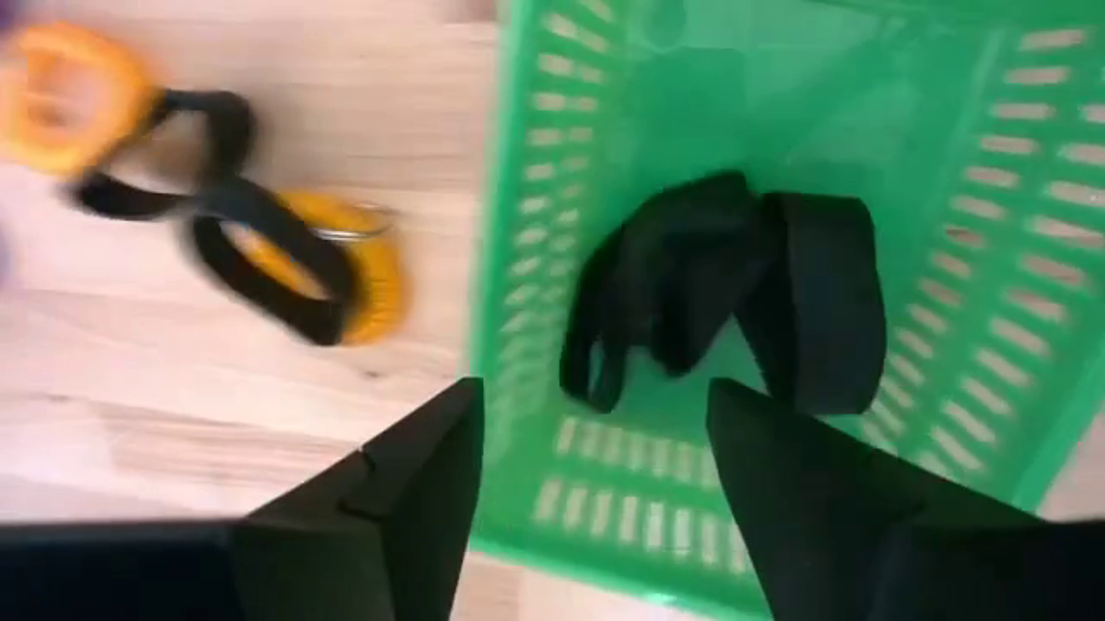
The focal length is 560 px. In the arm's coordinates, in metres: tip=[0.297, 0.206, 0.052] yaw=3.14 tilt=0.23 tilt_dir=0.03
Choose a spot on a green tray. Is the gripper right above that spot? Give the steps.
Green tray: pixel (966, 328)
Where the gripper would land: (624, 333)
Gap right in the picture ≈ 0.078 m
Gap up in the picture ≈ 0.005 m
Picture right, in the arm's axes = (cos(yaw), sin(yaw)) = (cos(3.14), sin(3.14)) = (-1.000, 0.002)
Picture up, in the arm's axes = (-sin(yaw), cos(yaw)) = (-0.002, -1.000)
Move = gap right · picture right + gap up · picture up = 0.078 · (-1.000, 0.002) + 0.005 · (-0.002, -1.000) = (-0.078, -0.005) m
New position = tip + move = (0.297, 0.206) + (-0.078, -0.005) = (0.219, 0.201) m
Length of the move = √((-0.078)² + (-0.005)²) = 0.078 m
Lined up (within 0.02 m)? 0.078 ≥ 0.02, so no
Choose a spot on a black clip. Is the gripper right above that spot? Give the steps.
Black clip: pixel (726, 295)
Where the gripper would land: (624, 333)
Gap right in the picture ≈ 0.023 m
Gap up in the picture ≈ 0.012 m
Picture right, in the arm's axes = (cos(yaw), sin(yaw)) = (cos(3.14), sin(3.14)) = (-1.000, 0.002)
Picture up, in the arm's axes = (-sin(yaw), cos(yaw)) = (-0.002, -1.000)
Move = gap right · picture right + gap up · picture up = 0.023 · (-1.000, 0.002) + 0.012 · (-0.002, -1.000) = (-0.023, -0.012) m
New position = tip + move = (0.297, 0.206) + (-0.023, -0.012) = (0.274, 0.194) m
Length of the move = √((-0.023)² + (-0.012)²) = 0.026 m
Lined up (within 0.02 m)? 0.026 ≥ 0.02, so no
